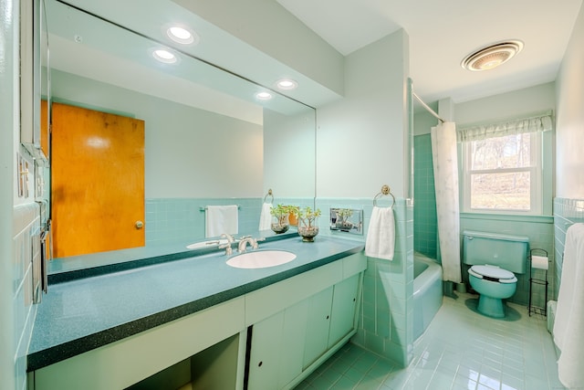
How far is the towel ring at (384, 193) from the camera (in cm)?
171.0
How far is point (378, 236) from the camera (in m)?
1.68
